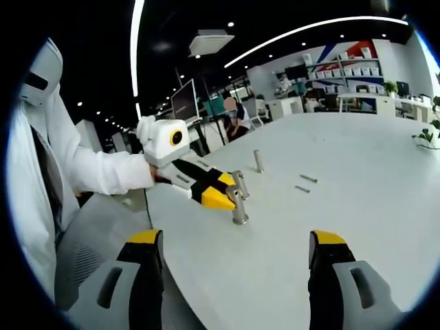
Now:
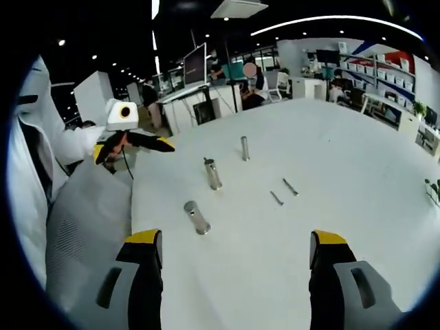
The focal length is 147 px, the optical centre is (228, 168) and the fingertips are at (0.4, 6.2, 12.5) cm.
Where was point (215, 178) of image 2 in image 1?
[243, 189]
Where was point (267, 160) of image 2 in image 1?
[280, 167]
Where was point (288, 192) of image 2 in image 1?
[309, 182]
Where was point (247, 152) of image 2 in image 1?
[261, 164]
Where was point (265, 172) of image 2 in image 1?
[282, 175]
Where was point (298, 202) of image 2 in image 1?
[320, 186]
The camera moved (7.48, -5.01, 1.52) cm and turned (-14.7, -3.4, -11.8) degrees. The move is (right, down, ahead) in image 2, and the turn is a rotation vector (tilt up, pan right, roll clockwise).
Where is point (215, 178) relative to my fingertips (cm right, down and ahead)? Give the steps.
Match in image 1: (243, 189)
Lens distortion: small
With the camera's turn undone = (243, 189) rotated by (14.7, 3.4, 11.8) degrees = (251, 155)
Disparity in x = 251 - 215 = 36 px
Pixels from centre = 251 - 228 = 23 px
Depth = (focal length · move right - pixels from centre · move ahead) / disparity = (147 · 7.48 - 23 · 1.52) / 36 = (1099.56 - 34.96) / 36 = 1064.6 / 36 = 29.6 cm
Right of the camera = (x - centre x) · depth / focal length = (215 - 228) · 29.6 / 147 = -2.6 cm
Down from the camera = (y - centre y) · depth / focal length = (178 - 168) · 29.6 / 147 = 2.0 cm
Offset = (right, down, depth) - fingertips = (-2.6, 2.0, 29.6) - (0.4, 6.2, 12.5) = (-3.0, -4.2, 17.1) cm
Would closing now pinch that exact spot? no
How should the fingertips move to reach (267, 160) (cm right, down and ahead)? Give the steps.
Match in image 1: (280, 167)
Lens distortion: small
With the camera's turn undone = (280, 167) rotated by (14.7, 3.4, 11.8) degrees = (295, 141)
Disparity in x = 295 - 267 = 28 px
Pixels from centre = 295 - 228 = 67 px
Depth = (focal length · move right - pixels from centre · move ahead) / disparity = (147 · 7.48 - 67 · 1.52) / 28 = (1099.56 - 101.84) / 28 = 997.72 / 28 = 35.6 cm
Right of the camera ≈ 9.7 cm
Down from the camera ≈ -2.0 cm
Offset = (right, down, depth) - fingertips = (9.7, -2.0, 35.6) - (0.4, 6.2, 12.5) = (9.3, -8.2, 23.1) cm
Would closing now pinch that exact spot? no
